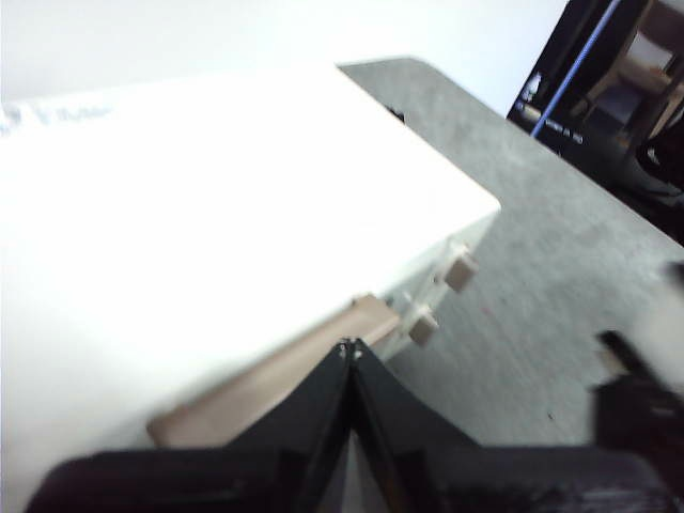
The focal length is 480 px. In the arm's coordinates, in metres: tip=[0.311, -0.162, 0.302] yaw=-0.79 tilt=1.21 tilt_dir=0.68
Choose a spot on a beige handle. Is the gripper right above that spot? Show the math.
Beige handle: at (229, 408)
Going straight down, the gripper lands at: (294, 508)
Error right in the image ≈ -0.031 m
Error up in the image ≈ 0.039 m
Image right, in the arm's axes = (cos(yaw), sin(yaw)) = (cos(-0.79), sin(-0.79)) = (0.704, -0.710)
Image up, in the arm's axes = (-sin(yaw), cos(yaw)) = (0.710, 0.704)
Move = error right × image right + error up × image up = -0.031 × (0.704, -0.710) + 0.039 × (0.710, 0.704) = (0.006, 0.049) m
Target = tip + move = (0.311, -0.162) + (0.006, 0.049) = (0.317, -0.113) m
Length of the move = √(0.006² + 0.049²) = 0.049 m
Lined up (within 0.02 m)? 0.049 ≥ 0.02, so no
